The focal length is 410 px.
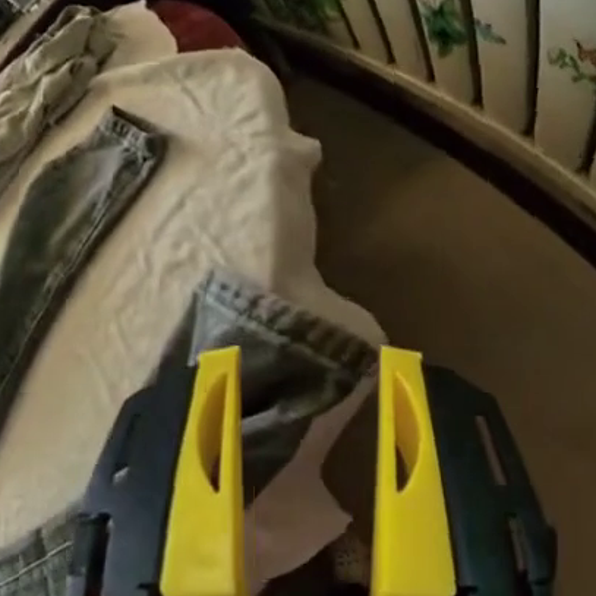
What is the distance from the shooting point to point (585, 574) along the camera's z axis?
2.579 ft

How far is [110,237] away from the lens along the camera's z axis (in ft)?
1.42

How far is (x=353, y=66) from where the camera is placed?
4.027 ft

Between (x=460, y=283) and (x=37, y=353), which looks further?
(x=460, y=283)

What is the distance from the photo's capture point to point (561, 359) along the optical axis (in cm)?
102.1

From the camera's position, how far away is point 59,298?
432 mm

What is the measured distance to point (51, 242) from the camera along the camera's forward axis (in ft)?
1.47

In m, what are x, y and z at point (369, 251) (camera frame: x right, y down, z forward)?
(0.238, -0.159, 1.360)

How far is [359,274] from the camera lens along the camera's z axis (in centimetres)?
135.2

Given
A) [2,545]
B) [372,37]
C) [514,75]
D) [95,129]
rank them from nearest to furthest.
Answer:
[2,545], [95,129], [514,75], [372,37]

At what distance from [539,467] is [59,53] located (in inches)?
56.20

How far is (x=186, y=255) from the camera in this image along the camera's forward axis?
371mm

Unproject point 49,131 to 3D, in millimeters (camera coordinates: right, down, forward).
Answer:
(-431, -305, 621)

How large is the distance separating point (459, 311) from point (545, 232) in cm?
38.2

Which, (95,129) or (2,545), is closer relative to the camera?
(2,545)

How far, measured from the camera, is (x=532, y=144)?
2.708ft

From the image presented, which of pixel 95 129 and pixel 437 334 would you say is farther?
pixel 437 334

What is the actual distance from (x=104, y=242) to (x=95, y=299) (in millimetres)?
69

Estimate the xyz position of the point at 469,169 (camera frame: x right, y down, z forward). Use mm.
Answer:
(575, -449, 1303)

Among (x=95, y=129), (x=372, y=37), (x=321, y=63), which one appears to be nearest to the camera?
(x=95, y=129)

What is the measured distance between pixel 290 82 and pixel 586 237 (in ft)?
4.45

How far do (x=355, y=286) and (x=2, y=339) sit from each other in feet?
3.52

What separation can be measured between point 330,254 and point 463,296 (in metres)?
0.47
